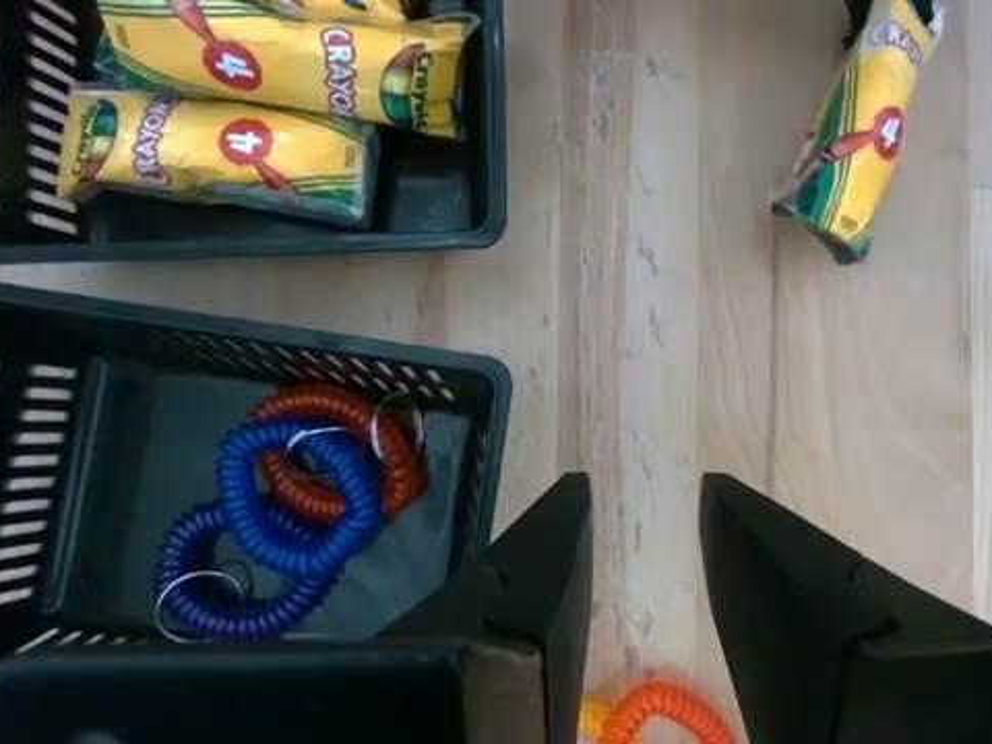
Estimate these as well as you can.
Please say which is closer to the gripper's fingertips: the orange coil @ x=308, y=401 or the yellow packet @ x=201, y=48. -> The orange coil.
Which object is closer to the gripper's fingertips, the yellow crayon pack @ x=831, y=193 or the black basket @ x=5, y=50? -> The yellow crayon pack.
